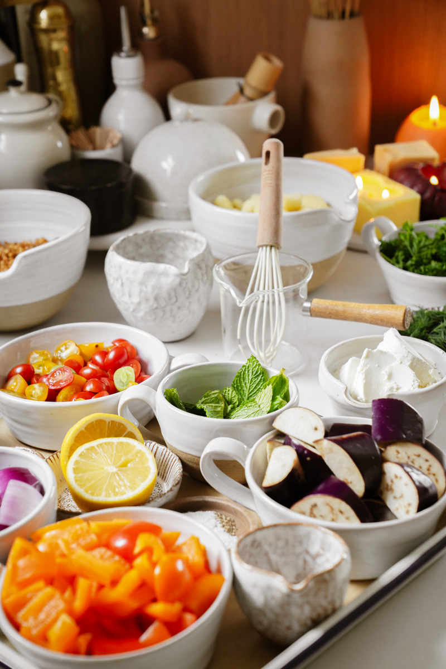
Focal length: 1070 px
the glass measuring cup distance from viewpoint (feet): 3.7
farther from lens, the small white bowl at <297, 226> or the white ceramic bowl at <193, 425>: small white bowl
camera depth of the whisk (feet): 3.9
